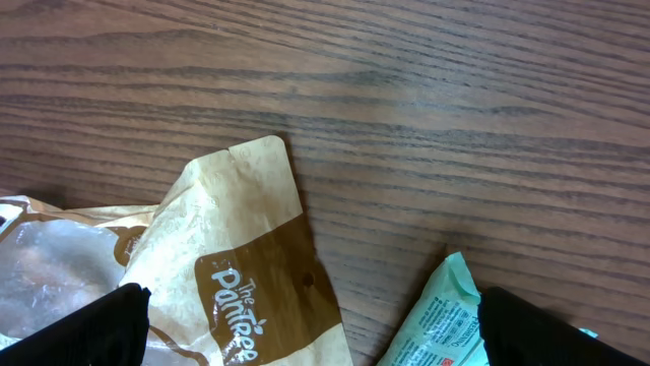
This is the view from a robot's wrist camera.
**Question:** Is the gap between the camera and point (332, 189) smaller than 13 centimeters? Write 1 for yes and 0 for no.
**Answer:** 0

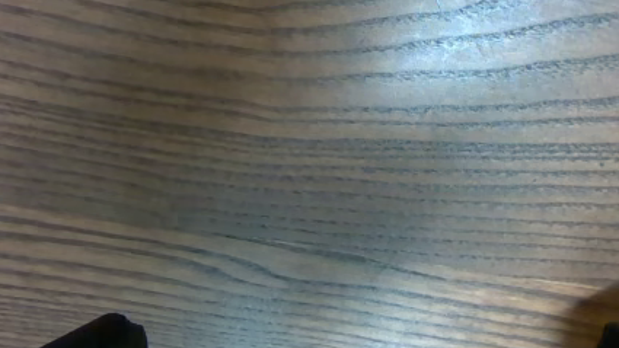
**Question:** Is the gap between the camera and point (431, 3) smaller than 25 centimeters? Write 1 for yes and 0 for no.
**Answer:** 1

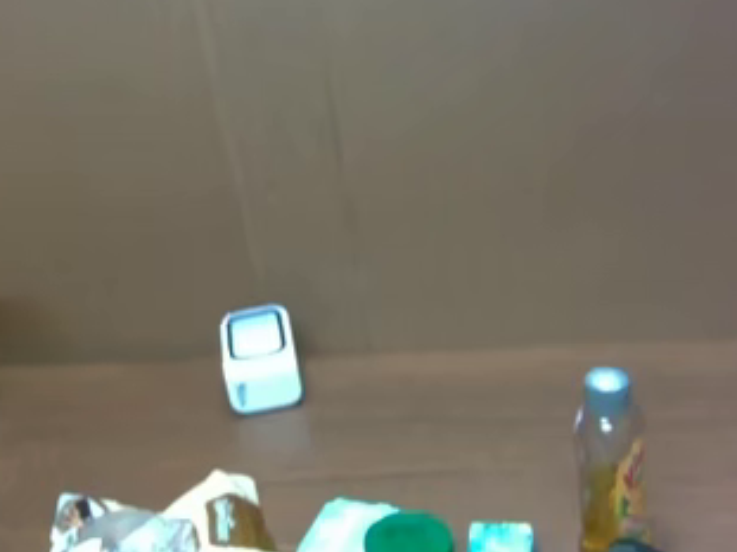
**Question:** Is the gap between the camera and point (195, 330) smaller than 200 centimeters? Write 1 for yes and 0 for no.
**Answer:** 1

